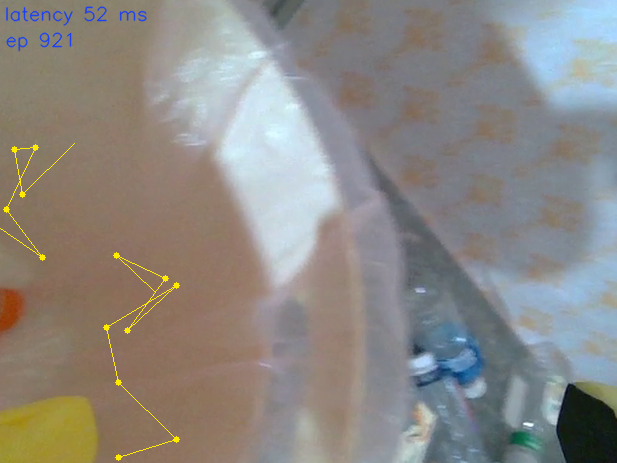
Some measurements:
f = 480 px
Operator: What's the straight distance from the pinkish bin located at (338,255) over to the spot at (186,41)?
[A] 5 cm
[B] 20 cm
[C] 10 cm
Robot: [C] 10 cm
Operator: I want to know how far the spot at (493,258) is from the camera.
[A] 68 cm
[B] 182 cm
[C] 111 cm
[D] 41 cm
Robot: [A] 68 cm
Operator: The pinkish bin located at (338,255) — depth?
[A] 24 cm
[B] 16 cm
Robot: [B] 16 cm
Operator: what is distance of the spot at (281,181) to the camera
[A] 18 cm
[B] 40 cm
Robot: [A] 18 cm
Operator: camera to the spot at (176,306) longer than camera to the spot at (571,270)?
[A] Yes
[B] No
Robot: [B] No
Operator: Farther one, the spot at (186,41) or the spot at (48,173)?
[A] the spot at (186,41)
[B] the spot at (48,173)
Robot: [B] the spot at (48,173)
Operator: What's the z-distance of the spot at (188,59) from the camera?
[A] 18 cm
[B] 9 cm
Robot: [A] 18 cm
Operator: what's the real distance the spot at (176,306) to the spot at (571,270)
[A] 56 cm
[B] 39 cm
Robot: [A] 56 cm
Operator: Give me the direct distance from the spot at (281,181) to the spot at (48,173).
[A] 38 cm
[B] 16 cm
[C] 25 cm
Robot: [B] 16 cm
